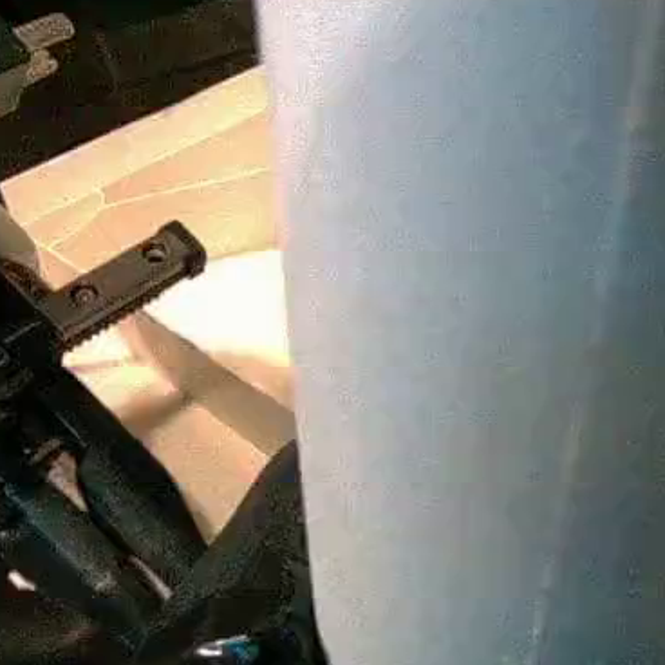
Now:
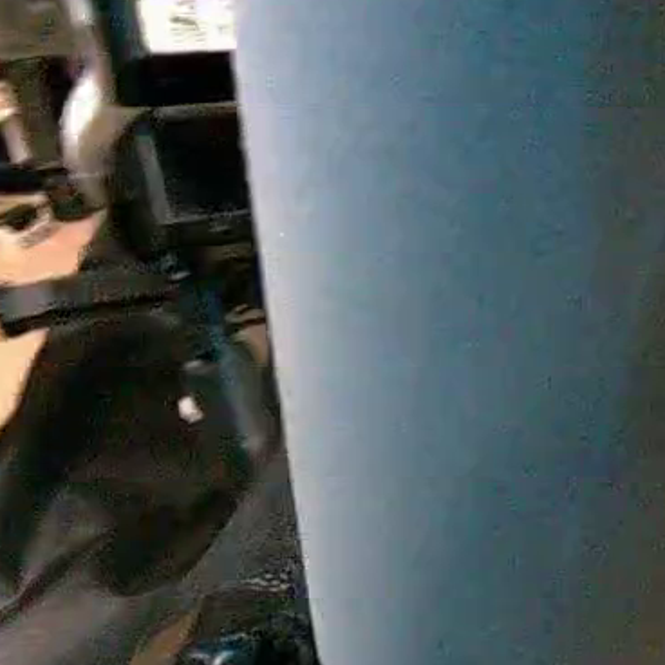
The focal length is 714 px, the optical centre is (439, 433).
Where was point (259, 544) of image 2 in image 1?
on the gripper
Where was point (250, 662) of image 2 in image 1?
on the gripper
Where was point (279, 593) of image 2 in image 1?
on the gripper
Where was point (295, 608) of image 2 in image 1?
on the gripper
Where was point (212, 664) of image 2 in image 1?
on the gripper
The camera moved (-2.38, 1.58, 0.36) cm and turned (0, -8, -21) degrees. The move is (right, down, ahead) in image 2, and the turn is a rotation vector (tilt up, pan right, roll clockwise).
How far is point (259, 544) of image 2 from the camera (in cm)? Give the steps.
Match in image 1: it moves with the camera, so can't triangulate
Depth by eye ≈ 8.5 cm
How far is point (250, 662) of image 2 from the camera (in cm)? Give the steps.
Match in image 1: it moves with the camera, so can't triangulate
Depth by eye ≈ 7.2 cm
